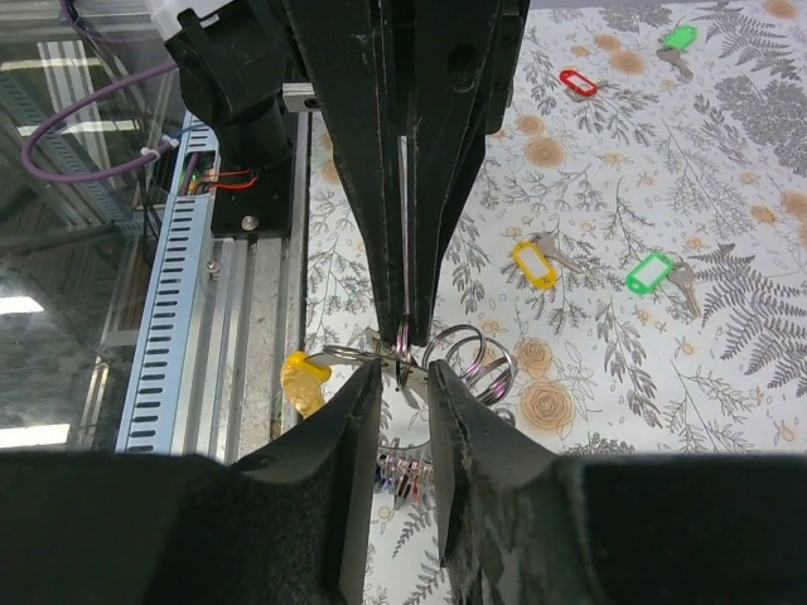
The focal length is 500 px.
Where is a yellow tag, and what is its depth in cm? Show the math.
Location: (527, 255)
Edge pixels: (519, 243), (550, 286)
Apparent size = sqrt((550 - 519)^2 + (286 - 243)^2) = 53 px
Real size: about 4.7 cm
Depth = focal length * real size / apparent size = 500 * 4.7 / 53 = 44.3 cm
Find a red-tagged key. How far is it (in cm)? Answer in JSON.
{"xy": [575, 81], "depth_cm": 53.9}
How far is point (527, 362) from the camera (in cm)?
38.5
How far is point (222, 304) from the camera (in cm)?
40.9
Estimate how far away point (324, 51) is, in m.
0.112
